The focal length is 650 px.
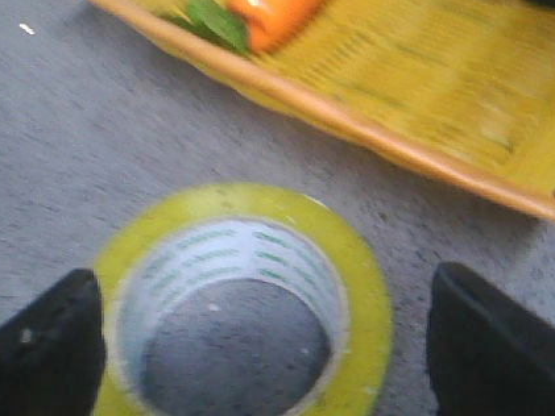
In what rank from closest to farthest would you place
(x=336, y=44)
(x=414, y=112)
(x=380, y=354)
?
(x=380, y=354) < (x=414, y=112) < (x=336, y=44)

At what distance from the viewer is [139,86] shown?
1.182 ft

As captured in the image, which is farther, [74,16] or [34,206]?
[74,16]

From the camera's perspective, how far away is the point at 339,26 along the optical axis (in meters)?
0.38

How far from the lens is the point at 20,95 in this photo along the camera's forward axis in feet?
1.18

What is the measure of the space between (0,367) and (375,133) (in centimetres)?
19.3

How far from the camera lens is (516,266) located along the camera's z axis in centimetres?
29.2

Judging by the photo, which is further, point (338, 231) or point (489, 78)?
point (489, 78)

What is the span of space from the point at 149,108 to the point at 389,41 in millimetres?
142

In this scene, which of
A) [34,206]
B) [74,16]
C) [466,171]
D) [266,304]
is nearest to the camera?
[466,171]

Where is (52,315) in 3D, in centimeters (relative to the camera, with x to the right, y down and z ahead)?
(-3.2, 1.5, 9.5)

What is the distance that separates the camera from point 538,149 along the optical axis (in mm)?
304

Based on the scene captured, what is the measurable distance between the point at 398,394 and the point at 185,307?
0.10 metres

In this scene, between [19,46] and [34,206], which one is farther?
[19,46]

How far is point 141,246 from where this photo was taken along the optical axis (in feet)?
0.82

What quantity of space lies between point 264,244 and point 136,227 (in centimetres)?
5.1

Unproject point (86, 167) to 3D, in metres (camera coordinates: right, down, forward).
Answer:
(-0.097, -0.020, 0.329)

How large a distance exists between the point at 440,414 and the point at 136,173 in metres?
0.24

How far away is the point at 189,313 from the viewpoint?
0.937 ft

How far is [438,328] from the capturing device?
0.11m

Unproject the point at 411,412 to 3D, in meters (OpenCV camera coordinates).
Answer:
(0.051, 0.078, 0.259)

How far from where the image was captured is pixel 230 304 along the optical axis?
0.944ft
